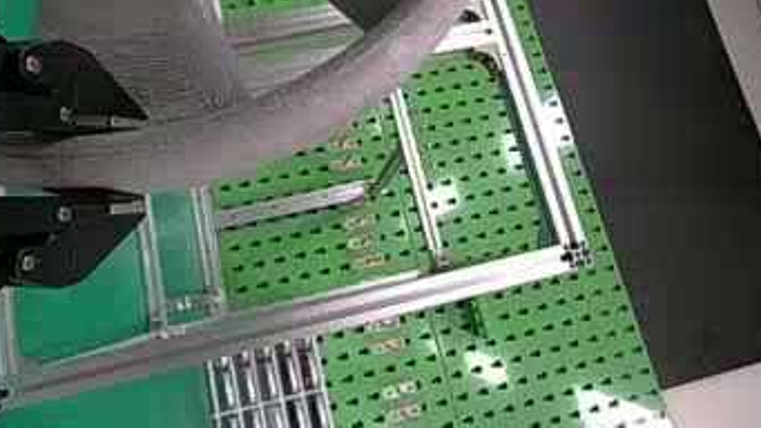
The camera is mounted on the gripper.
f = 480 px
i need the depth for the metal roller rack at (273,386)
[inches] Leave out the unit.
37.2
